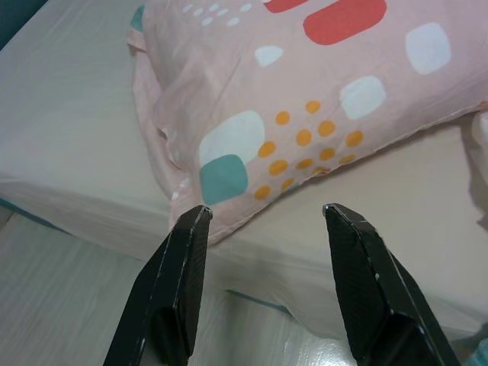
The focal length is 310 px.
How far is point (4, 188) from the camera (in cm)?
55.8
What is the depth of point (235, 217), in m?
0.300
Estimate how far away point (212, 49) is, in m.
0.314
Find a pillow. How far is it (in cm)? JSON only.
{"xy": [261, 97], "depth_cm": 27.8}
